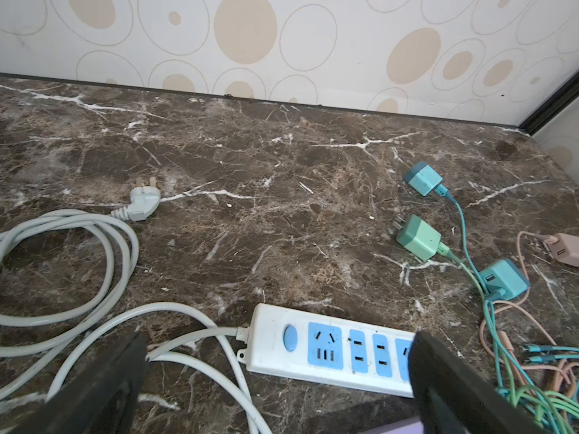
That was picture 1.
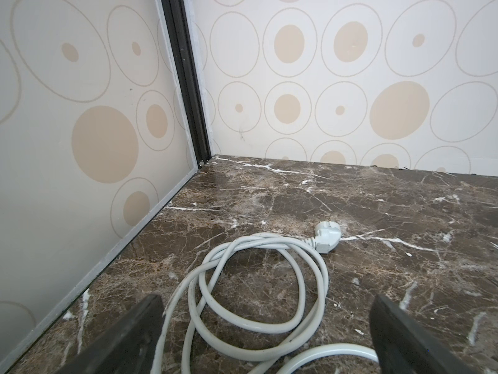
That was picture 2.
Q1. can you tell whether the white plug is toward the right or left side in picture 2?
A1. right

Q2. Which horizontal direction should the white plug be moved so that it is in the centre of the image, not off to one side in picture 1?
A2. right

